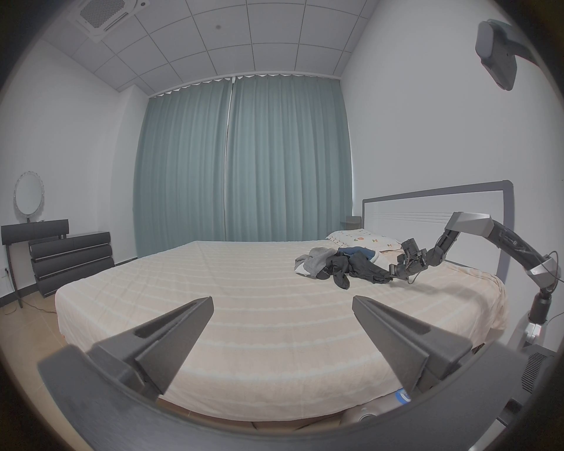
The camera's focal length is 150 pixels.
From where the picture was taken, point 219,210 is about 1.89 meters away.
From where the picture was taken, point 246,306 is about 0.46 meters away.
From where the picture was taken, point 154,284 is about 0.52 meters away.
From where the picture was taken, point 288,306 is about 0.46 meters away.
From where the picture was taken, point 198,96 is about 1.75 meters away.
